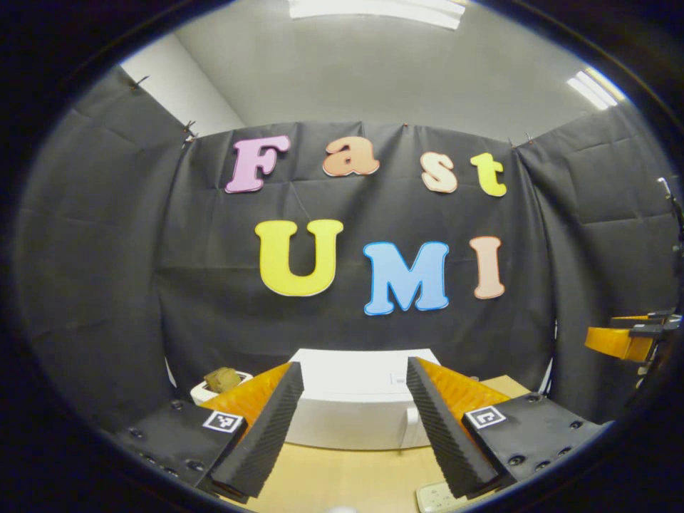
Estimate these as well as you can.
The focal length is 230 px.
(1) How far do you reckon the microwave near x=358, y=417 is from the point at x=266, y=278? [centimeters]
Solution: 62.4 cm.
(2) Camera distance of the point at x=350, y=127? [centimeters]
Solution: 102.7 cm.
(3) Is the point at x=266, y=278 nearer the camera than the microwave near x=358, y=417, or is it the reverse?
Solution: The microwave near x=358, y=417.
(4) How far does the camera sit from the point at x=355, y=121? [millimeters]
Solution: 1043 mm.
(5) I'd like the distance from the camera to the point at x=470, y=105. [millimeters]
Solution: 1687 mm.
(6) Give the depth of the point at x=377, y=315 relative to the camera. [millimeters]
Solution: 823 mm.
